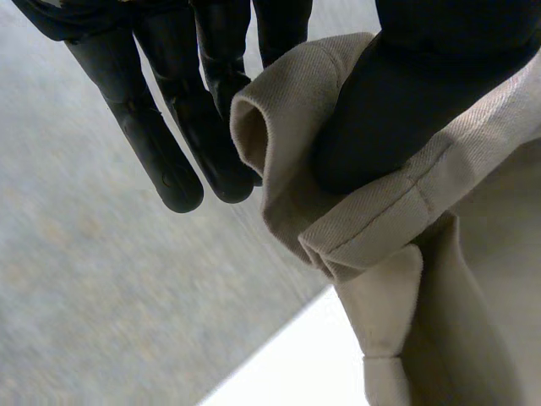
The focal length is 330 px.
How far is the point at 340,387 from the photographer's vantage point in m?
0.46

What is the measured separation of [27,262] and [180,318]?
0.954ft

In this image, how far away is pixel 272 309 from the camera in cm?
71.5

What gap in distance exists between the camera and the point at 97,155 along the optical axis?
0.62 meters

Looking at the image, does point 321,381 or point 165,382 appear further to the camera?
point 165,382

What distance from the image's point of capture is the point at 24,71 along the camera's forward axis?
0.59m

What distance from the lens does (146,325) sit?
2.097 feet

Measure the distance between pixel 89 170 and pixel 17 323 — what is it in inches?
11.63

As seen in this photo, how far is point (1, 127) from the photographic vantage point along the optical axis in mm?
581

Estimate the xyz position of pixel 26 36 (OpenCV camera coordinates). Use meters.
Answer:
(-0.444, -0.307, 0.598)

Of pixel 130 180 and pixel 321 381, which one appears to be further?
pixel 130 180

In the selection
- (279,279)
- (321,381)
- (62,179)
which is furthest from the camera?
(279,279)

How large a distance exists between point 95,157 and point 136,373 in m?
0.42

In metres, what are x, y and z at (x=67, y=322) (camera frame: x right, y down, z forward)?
(-0.372, 0.213, 0.600)

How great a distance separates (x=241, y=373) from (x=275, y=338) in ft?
0.32

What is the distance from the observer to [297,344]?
24.61 inches

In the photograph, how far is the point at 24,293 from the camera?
1.910 ft
